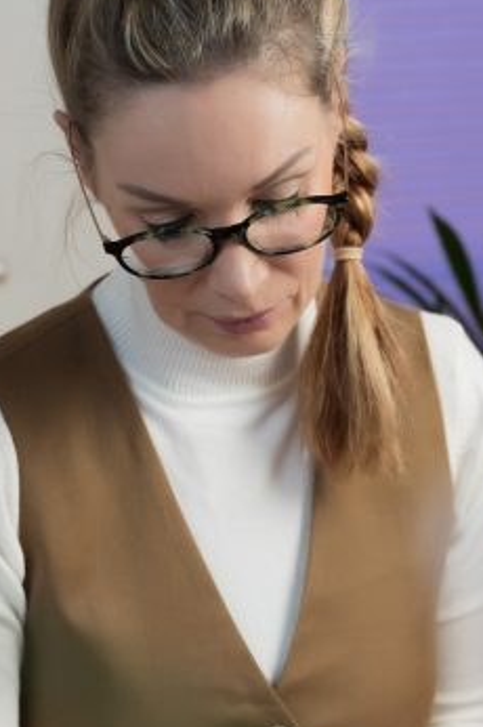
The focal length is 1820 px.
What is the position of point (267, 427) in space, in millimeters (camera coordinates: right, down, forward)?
(15, 36, 1015)

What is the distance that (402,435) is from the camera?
103cm

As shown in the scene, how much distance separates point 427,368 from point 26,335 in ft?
0.77

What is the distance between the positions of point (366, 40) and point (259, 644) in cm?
35

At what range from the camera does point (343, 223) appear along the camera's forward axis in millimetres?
1010

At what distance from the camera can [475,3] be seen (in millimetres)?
2755

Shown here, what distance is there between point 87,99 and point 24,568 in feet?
0.79

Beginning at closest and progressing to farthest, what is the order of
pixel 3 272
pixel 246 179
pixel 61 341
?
pixel 246 179 → pixel 61 341 → pixel 3 272

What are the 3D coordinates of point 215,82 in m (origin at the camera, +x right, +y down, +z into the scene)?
(-0.01, -0.12, 0.82)

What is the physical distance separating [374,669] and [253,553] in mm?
92

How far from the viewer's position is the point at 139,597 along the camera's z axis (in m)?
0.93

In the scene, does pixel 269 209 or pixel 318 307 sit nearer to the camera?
pixel 269 209

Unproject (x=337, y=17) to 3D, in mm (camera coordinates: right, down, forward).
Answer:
(49, -175, 942)

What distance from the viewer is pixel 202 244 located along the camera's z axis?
2.76ft

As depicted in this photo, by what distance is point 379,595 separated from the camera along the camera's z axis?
0.98 m

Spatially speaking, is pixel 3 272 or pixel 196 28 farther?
pixel 3 272

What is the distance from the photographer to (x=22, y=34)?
2499mm

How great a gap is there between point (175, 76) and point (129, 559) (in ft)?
0.83

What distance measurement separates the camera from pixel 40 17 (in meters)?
2.49

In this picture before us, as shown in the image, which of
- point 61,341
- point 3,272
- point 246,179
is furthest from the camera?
point 3,272

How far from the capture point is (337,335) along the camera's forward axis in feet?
3.29

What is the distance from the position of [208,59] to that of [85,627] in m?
0.29

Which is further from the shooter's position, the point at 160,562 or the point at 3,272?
the point at 3,272
